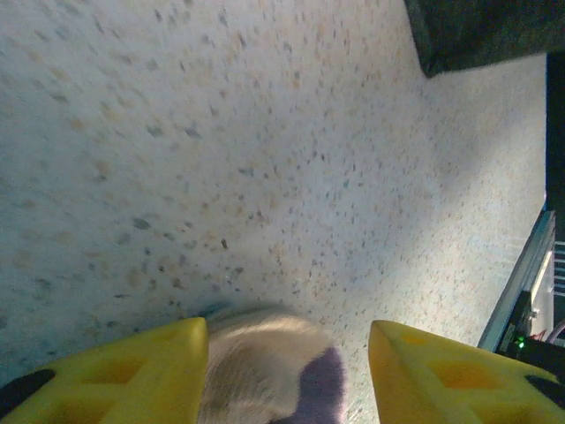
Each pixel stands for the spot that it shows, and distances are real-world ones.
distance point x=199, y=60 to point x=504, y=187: 368 mm
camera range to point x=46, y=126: 79 mm
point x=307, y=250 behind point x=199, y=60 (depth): 42 mm
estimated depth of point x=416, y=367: 65 mm
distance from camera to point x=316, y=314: 154 mm
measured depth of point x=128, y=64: 91 mm
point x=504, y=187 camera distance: 363 mm
